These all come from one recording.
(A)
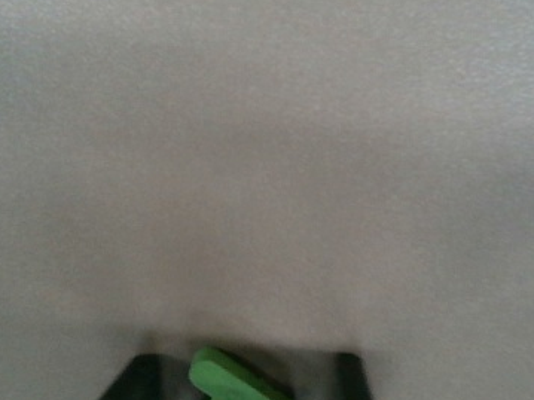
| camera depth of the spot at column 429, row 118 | 14 cm. |
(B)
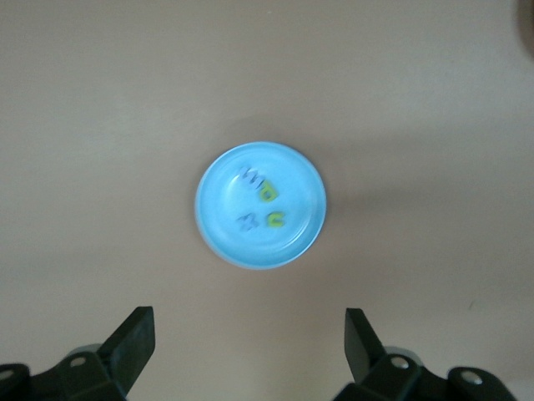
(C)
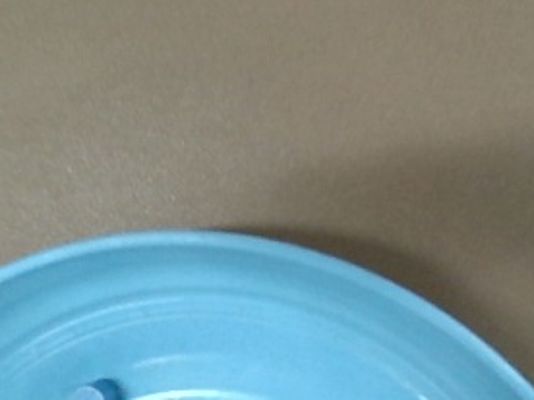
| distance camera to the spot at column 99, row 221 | 19 cm. |
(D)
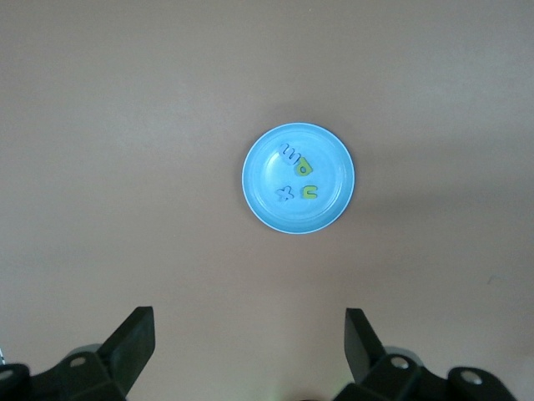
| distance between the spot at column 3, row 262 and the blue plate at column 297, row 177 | 63 cm. |
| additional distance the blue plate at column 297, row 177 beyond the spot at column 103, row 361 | 48 cm. |
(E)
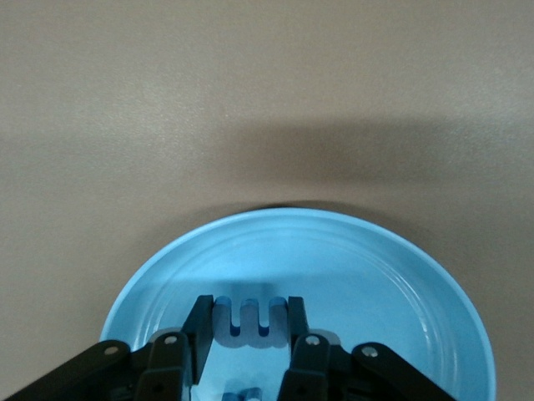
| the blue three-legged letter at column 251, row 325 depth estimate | 15 cm. |
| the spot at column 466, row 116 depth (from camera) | 16 cm. |
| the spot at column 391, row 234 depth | 14 cm. |
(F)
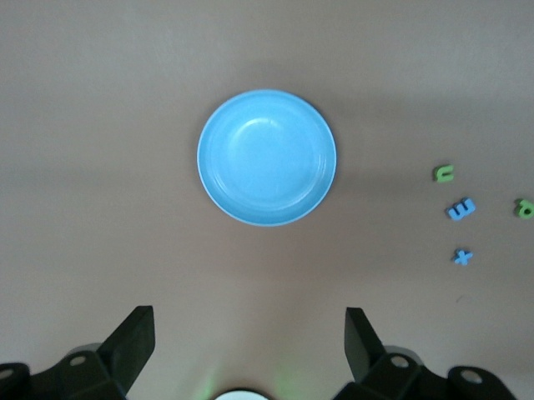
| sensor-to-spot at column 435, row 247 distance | 54 cm. |
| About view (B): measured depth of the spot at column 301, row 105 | 50 cm. |
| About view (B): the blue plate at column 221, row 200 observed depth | 52 cm. |
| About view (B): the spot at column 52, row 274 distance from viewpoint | 53 cm. |
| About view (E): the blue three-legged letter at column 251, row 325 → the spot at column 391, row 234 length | 8 cm. |
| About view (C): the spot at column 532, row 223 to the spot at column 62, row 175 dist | 12 cm. |
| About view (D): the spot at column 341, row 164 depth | 58 cm. |
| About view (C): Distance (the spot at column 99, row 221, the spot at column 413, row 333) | 8 cm. |
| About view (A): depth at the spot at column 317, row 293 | 15 cm. |
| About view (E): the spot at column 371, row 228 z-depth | 14 cm. |
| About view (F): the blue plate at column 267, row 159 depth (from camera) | 48 cm. |
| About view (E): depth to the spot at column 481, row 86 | 16 cm. |
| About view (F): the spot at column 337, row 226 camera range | 53 cm. |
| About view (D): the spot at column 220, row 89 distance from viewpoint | 57 cm. |
